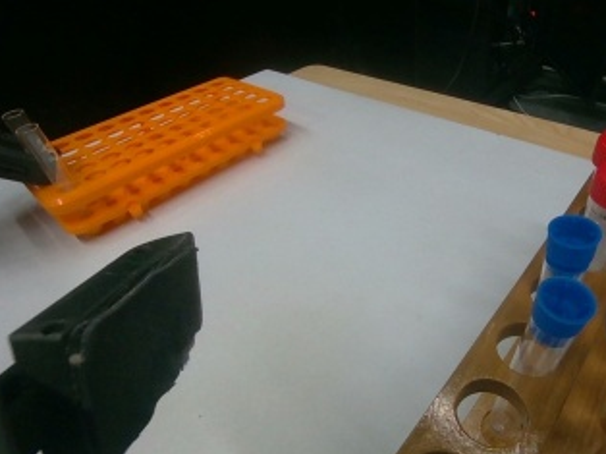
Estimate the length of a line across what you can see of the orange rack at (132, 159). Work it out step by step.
Physical size ≈ 23.4 cm
Opposite edges: (39, 201), (282, 106)
Size in the image = √((282 − 39)² + (201 − 106)²) = 261 px
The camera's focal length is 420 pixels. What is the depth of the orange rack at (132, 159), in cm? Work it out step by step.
Depth = focal length × physical size ÷ size in the image = 420 × 23.4 ÷ 261 = 37.7 cm
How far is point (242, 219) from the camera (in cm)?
36.8
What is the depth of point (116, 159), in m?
0.375
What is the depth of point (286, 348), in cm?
26.1
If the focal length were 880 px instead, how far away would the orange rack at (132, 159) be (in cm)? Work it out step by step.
Depth = focal length × physical size ÷ size in the image = 880 × 23.4 ÷ 261 = 78.9 cm
